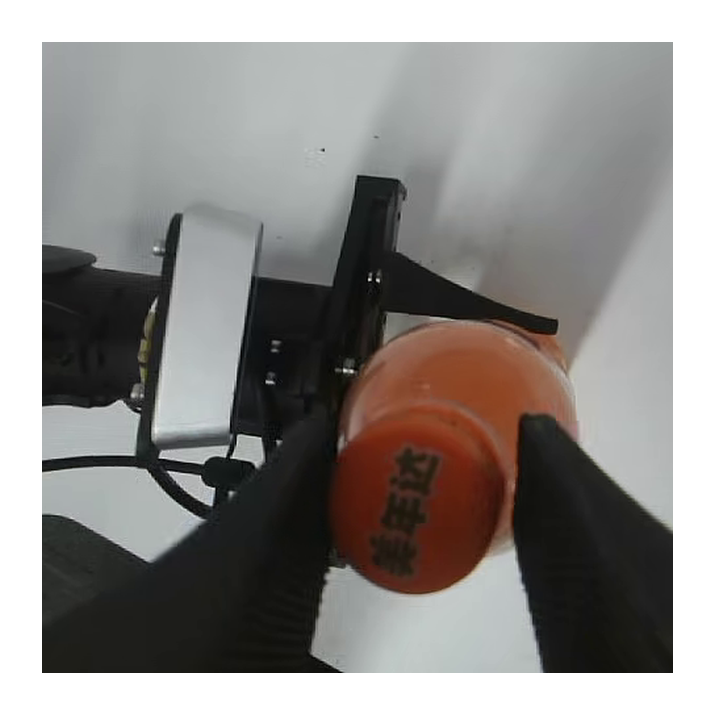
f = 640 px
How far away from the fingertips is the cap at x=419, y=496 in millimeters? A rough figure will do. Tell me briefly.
Estimated at 15 millimetres.

